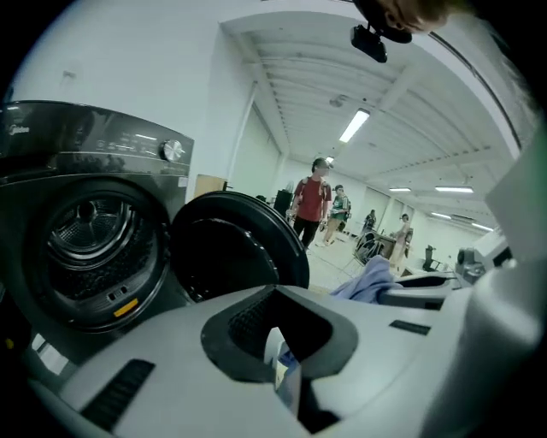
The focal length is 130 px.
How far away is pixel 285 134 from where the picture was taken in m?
4.029

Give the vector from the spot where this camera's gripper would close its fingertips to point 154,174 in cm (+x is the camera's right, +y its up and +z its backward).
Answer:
(-33.4, 18.6, -16.4)

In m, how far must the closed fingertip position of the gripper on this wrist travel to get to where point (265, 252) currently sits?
0.165

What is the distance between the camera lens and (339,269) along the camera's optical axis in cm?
224.3

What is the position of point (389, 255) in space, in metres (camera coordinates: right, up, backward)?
(3.726, -1.066, -3.182)

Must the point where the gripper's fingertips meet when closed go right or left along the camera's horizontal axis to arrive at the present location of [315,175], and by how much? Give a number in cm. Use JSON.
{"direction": "right", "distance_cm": 61.8}

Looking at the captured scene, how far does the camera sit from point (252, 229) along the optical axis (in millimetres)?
274

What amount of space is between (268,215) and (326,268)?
7.657 ft

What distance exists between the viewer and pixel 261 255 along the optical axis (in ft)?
0.896

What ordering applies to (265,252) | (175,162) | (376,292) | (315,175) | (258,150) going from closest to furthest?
1. (376,292)
2. (265,252)
3. (175,162)
4. (315,175)
5. (258,150)

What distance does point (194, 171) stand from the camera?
51.07 inches

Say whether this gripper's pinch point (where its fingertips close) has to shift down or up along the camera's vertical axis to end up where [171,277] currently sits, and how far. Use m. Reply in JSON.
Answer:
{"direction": "down", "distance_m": 0.185}

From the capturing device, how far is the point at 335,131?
282.7 centimetres

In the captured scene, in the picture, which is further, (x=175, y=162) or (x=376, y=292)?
(x=175, y=162)

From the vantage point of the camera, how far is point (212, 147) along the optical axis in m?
1.425

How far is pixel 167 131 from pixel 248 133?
2.684 metres

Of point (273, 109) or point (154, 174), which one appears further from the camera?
point (273, 109)

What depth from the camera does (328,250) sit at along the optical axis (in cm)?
311.1

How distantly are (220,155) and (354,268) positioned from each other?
126.61 inches

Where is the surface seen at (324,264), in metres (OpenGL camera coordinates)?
(1.004, -0.819, -2.287)

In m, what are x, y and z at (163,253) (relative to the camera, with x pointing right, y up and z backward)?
(-0.391, -0.116, -0.383)

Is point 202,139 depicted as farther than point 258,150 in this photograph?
No

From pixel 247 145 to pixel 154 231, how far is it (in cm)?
278.0

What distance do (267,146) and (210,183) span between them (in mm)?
2952

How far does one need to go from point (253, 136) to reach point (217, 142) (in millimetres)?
1532

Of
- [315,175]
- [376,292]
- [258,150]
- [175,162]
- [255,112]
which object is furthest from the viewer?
[258,150]

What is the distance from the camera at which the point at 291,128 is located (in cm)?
353.1
